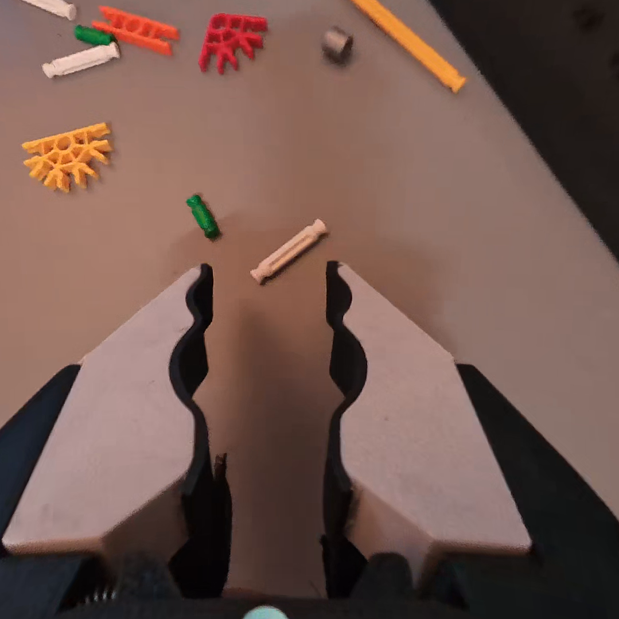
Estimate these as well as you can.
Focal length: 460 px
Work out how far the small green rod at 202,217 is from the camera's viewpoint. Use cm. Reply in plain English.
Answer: Close to 17.7 cm.
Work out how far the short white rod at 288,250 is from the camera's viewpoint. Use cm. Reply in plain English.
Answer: Close to 17.5 cm.
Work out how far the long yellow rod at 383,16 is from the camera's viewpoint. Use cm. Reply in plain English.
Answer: Close to 18.8 cm.
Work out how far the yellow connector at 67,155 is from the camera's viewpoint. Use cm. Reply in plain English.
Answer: Close to 18.5 cm.
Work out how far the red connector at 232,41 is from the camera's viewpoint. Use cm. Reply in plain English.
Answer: Close to 18.8 cm.
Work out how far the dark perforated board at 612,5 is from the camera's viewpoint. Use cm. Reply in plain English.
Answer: Close to 16.8 cm.
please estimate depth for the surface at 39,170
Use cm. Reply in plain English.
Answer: It's about 18.4 cm away.
